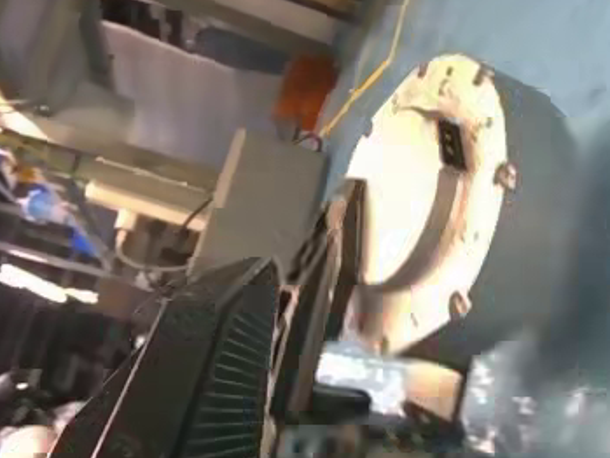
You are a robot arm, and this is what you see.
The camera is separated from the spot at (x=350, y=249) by 200 millimeters.
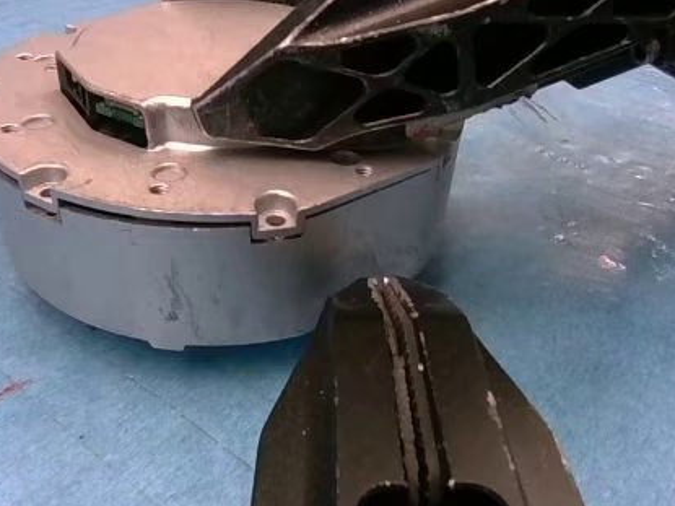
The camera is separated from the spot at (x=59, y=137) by 106 millimeters.
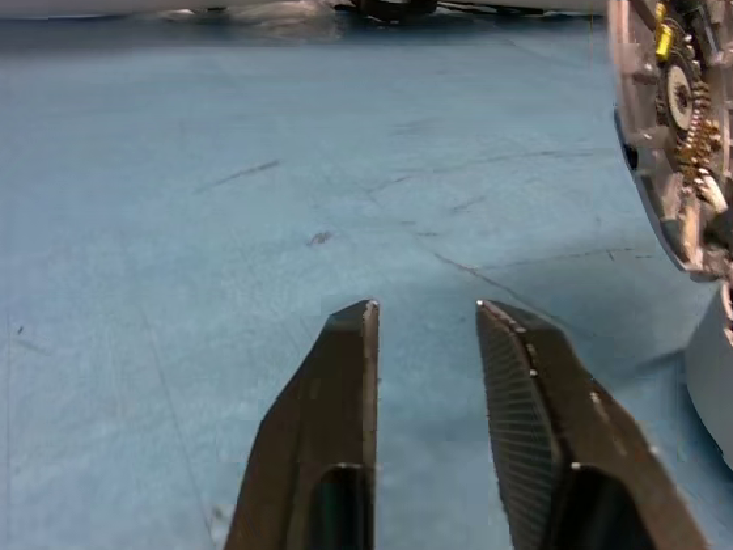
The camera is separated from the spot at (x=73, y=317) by 155 millimeters.
